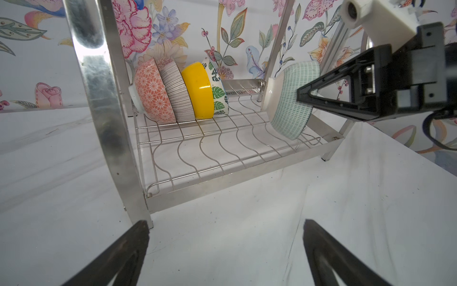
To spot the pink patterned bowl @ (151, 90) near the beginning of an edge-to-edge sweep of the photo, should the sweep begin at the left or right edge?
Left
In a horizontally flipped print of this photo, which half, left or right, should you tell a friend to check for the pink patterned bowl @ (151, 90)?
Right
